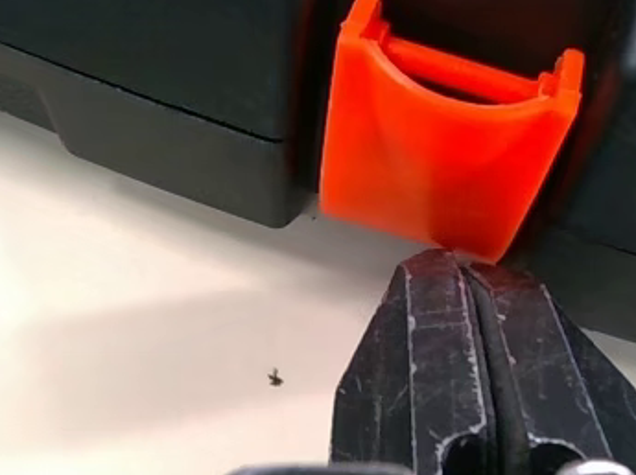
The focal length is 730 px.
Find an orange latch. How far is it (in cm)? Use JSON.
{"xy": [448, 142], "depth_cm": 7.8}
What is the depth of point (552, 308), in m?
0.079
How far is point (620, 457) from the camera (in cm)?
6.2
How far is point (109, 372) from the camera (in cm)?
10.8
